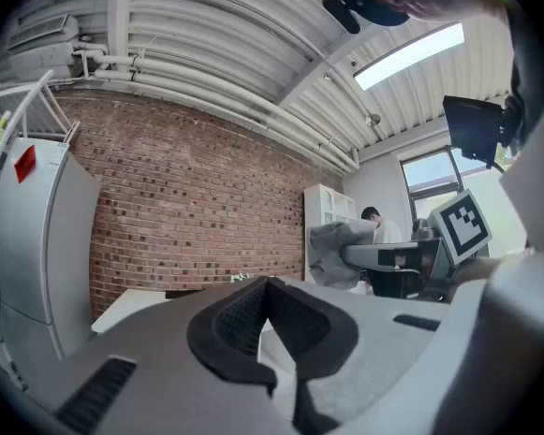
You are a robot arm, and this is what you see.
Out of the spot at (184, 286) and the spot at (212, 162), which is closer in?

The spot at (184, 286).

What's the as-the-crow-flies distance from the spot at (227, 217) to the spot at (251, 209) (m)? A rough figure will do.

0.3 m.

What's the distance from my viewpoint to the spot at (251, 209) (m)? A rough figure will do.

1.4 m.

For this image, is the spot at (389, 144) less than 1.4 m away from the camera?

No.

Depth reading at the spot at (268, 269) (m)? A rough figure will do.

1.5 m.

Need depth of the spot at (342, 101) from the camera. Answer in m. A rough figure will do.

1.4 m.

